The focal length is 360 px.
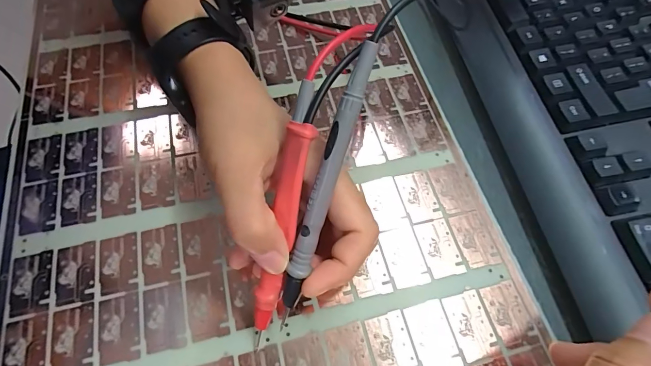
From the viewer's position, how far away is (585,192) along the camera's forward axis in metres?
0.225

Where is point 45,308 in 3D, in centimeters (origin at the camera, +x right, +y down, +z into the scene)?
(-15.7, 7.1, 20.2)

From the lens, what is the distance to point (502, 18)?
0.283 m

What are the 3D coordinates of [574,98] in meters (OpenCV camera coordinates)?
(0.170, -0.058, 0.246)

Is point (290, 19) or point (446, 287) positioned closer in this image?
point (446, 287)

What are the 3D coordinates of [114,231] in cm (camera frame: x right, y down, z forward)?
(-13.1, 3.0, 22.4)

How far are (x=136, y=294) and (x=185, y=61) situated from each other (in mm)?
136

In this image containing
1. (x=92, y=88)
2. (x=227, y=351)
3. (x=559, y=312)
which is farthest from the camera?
(x=92, y=88)

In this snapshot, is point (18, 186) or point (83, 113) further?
point (83, 113)

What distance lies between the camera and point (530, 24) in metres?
0.281

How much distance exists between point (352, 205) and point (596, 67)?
0.726ft

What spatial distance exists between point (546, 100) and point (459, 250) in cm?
12.6

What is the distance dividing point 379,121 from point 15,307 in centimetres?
25.3

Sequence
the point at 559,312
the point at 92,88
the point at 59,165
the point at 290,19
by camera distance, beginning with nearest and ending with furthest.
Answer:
the point at 559,312 < the point at 59,165 < the point at 92,88 < the point at 290,19

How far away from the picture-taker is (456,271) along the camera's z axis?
221 millimetres

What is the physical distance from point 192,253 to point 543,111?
252mm

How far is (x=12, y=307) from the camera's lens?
0.662 ft

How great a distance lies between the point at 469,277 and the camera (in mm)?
219

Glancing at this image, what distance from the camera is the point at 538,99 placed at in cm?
25.3

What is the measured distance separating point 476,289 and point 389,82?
164 mm

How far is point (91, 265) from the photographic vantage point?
214 millimetres

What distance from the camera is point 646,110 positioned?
24.2cm

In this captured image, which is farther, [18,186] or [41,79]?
[41,79]
